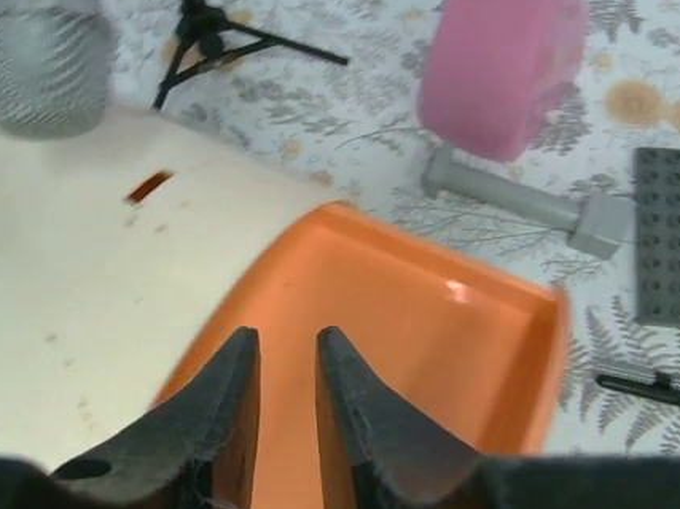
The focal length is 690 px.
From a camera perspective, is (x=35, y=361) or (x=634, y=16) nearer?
(x=35, y=361)

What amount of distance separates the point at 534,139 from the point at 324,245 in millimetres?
267

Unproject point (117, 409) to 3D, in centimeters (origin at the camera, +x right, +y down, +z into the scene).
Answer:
(-7.5, 5.2, 22.4)

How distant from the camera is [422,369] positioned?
300 millimetres

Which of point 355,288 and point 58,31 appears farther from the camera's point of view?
point 355,288

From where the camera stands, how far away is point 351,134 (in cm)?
53.8

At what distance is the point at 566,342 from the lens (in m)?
0.27

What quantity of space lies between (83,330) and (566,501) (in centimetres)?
22.7

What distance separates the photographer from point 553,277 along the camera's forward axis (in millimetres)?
484

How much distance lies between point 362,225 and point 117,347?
4.78 inches

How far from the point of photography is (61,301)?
9.48 inches

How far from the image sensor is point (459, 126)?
50.7 cm

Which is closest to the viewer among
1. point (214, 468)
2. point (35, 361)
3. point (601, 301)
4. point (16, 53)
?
point (214, 468)

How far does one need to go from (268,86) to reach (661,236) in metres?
0.31

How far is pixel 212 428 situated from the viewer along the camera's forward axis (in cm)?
8.8

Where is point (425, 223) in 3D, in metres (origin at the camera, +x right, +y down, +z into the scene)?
(0.061, -0.022, 0.507)

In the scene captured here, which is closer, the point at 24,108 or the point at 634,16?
the point at 24,108

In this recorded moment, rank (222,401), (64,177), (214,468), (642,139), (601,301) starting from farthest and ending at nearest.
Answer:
(642,139)
(601,301)
(64,177)
(222,401)
(214,468)

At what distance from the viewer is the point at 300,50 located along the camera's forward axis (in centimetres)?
54.7

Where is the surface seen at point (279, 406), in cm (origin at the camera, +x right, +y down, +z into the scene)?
(-2.7, 6.5, 29.5)

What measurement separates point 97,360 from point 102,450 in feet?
0.52

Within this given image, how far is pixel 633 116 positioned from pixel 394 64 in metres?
0.18

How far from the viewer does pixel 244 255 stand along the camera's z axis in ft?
0.80
